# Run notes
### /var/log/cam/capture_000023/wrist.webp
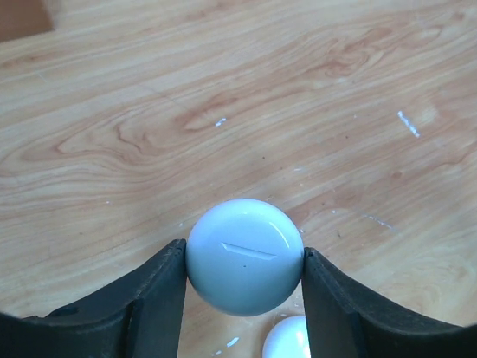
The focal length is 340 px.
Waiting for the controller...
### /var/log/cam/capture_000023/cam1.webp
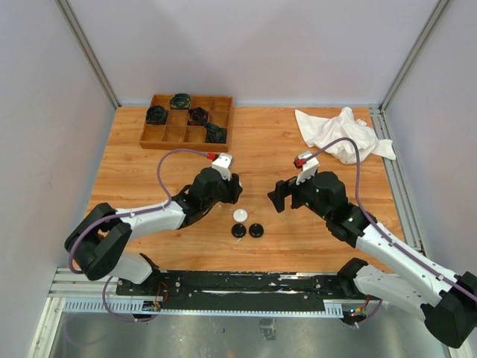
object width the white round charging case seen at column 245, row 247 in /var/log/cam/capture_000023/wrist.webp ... 4.6 cm
